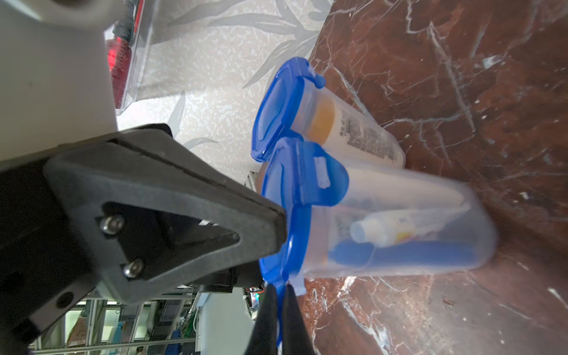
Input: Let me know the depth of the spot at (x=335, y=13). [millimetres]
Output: Roughly 417 mm.
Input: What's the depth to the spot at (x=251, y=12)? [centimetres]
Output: Roughly 46.4 cm.
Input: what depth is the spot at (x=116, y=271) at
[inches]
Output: Roughly 3.3 in.
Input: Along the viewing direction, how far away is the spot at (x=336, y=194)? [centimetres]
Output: Roughly 9.1 cm.
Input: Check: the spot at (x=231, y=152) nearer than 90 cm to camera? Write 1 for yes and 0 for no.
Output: 1
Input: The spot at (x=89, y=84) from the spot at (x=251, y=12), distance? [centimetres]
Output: Roughly 49.8 cm.
